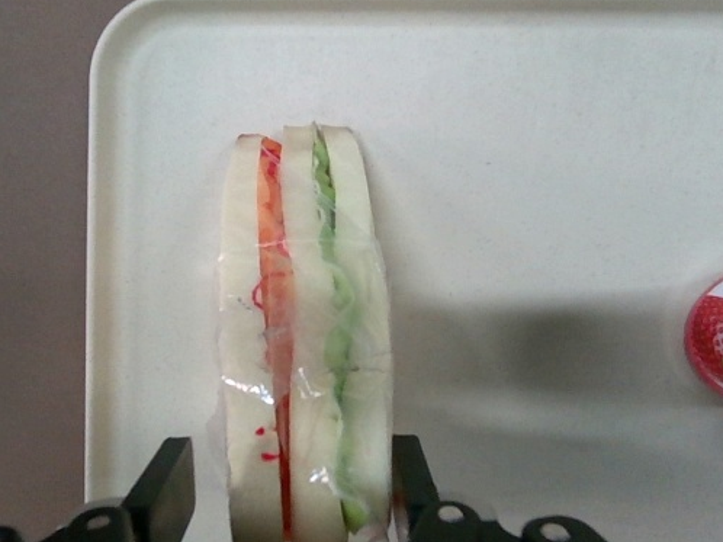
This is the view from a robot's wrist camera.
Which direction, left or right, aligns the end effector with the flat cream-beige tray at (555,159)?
right
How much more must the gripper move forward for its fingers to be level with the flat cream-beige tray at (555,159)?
5.6 cm
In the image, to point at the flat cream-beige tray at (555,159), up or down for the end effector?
up
